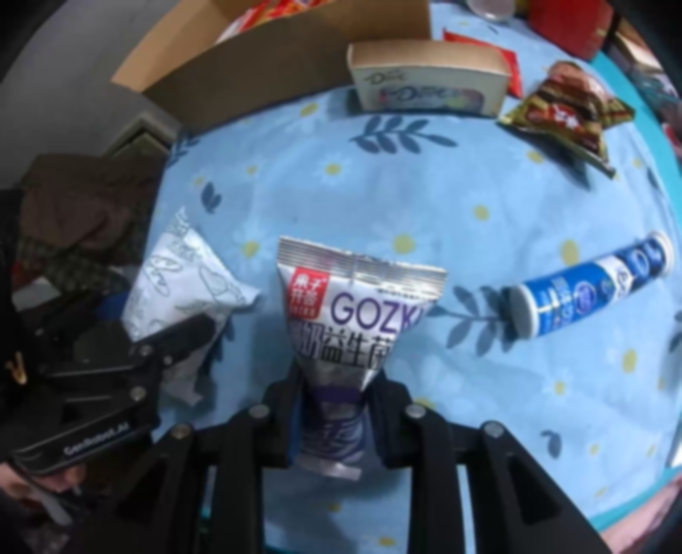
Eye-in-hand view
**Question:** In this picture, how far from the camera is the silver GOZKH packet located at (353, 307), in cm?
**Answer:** about 7.8 cm

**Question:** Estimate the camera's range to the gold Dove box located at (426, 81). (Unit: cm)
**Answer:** about 9.5 cm

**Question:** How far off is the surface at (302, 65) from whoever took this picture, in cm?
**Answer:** about 11.9 cm

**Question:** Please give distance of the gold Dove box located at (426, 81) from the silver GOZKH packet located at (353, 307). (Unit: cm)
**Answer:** about 11.9 cm

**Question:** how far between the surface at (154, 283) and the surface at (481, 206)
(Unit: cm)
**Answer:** about 16.1 cm

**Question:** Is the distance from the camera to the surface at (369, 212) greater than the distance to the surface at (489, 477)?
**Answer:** yes

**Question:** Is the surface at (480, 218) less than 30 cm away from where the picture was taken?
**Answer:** yes

